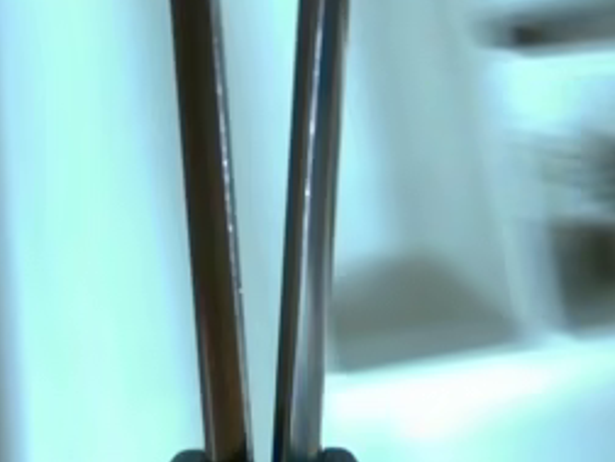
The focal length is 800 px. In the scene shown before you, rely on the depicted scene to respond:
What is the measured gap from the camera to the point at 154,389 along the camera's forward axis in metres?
0.288

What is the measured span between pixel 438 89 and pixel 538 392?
0.125 m

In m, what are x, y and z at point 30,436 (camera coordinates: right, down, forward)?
(-0.084, 0.062, 0.236)

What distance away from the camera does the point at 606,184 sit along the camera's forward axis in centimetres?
33.2

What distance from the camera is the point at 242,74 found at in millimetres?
309

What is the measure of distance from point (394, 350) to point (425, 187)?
0.065 meters

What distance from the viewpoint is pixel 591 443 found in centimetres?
31.7

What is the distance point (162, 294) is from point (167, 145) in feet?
0.187

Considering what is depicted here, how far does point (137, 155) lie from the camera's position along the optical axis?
0.982 ft

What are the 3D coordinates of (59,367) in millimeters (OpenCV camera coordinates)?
(-90, 49, 282)

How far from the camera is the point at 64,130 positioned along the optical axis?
29.4 centimetres

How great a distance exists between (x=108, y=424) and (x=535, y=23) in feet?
0.779

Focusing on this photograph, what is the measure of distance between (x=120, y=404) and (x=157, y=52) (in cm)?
13.4

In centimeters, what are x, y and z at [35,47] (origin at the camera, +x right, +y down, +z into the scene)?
(-10.5, -7.0, 29.8)

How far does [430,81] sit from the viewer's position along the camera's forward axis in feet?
0.962

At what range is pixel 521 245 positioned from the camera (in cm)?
27.4

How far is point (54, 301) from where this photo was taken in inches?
11.25
